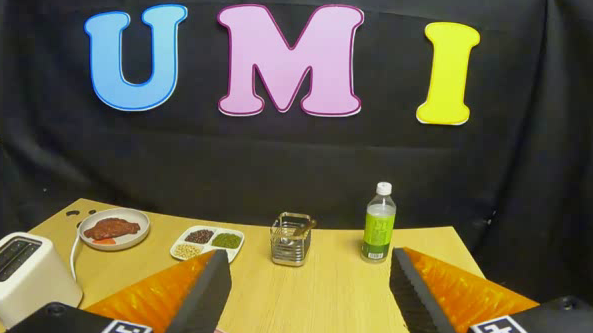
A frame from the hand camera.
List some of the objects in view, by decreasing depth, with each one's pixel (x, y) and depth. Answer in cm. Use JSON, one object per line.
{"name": "colorful letter cutout", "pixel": [452, 43], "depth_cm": 81.4}
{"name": "colorful letter cutout", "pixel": [324, 48], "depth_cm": 80.0}
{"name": "colorful letter cutout", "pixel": [104, 30], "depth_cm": 77.9}
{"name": "clear glass container", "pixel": [290, 232], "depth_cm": 67.0}
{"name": "green plastic bottle", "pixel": [381, 210], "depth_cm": 62.9}

